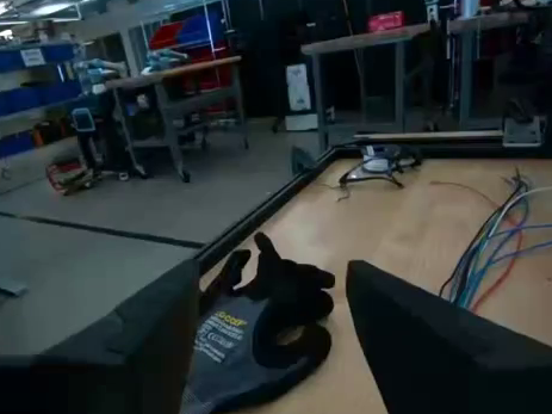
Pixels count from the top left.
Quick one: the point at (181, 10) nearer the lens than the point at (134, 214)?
nope
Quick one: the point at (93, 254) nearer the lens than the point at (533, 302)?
nope
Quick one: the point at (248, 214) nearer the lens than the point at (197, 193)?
yep
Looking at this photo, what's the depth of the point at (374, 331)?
about 0.3 feet
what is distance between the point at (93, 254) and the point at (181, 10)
about 12.0 feet
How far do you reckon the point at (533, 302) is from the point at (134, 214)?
about 9.0 feet
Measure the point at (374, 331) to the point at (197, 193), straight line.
about 9.8 feet
